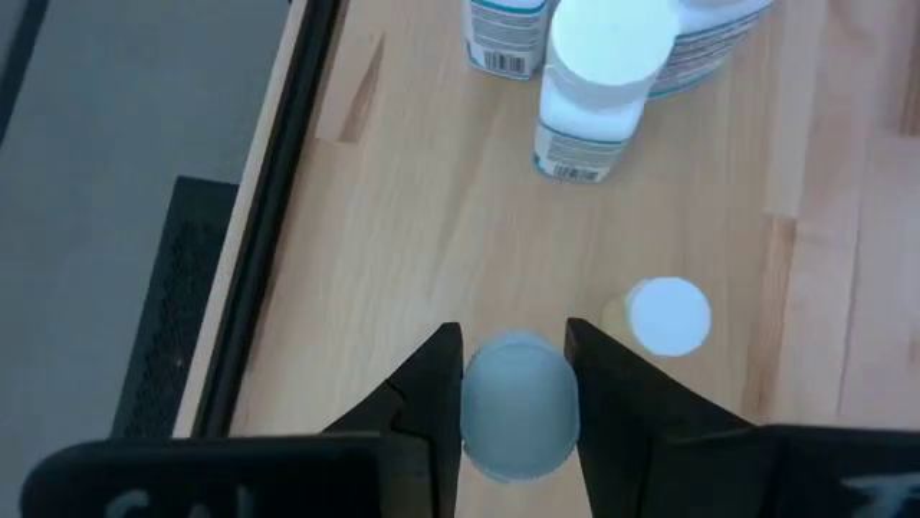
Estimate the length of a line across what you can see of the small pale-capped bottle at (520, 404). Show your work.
Actual size: about 2.9 cm
Edge pixels: (520, 333), (520, 481)
Size in pixels = 481 - 333 = 148 px
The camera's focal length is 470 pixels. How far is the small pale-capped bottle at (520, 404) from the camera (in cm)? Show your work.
Depth = focal length * actual size / size in pixels = 470 * 2.9 / 148 = 9.2 cm
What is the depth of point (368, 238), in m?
0.232
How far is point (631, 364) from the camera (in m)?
0.081
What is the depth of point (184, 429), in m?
0.366
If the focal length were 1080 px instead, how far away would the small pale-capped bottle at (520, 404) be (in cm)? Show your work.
Depth = focal length * actual size / size in pixels = 1080 * 2.9 / 148 = 21.2 cm
